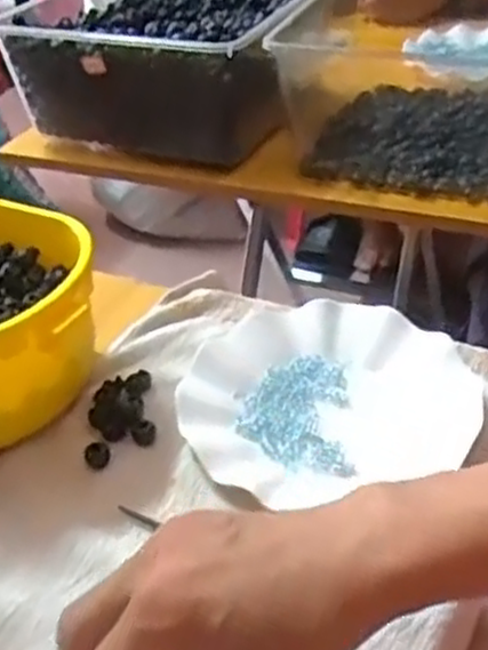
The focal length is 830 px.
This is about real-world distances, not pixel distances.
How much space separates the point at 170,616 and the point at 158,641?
0.035ft

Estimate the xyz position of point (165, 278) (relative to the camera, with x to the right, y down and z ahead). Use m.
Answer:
(-0.157, -0.094, 1.643)

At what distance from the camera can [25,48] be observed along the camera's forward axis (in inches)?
33.62

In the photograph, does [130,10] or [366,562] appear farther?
[130,10]

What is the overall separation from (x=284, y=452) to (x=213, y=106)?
0.45m

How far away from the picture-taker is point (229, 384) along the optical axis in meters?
0.55

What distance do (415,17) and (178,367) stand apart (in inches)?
31.12

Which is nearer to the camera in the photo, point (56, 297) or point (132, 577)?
point (132, 577)

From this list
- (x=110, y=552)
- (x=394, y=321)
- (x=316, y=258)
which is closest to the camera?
(x=110, y=552)

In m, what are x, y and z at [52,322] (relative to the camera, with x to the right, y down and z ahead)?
(-0.112, -0.001, 0.483)

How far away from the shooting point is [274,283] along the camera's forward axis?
4.648 ft

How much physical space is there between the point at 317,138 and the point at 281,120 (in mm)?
45

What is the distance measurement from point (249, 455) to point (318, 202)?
13.92 inches

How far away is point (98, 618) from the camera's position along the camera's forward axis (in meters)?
0.34

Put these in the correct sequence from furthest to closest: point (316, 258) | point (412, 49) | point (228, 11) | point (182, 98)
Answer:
point (316, 258) > point (412, 49) > point (228, 11) > point (182, 98)

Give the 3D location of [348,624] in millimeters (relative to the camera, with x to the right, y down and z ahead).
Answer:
(40, 115, 325)

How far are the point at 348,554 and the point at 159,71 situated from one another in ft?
1.94

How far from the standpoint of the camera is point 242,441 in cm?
51.4

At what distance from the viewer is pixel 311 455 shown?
0.50m

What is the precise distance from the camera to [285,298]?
4.690 feet

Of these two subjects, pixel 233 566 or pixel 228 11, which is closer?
pixel 233 566

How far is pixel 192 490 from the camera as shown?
0.50 m

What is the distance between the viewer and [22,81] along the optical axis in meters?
0.89
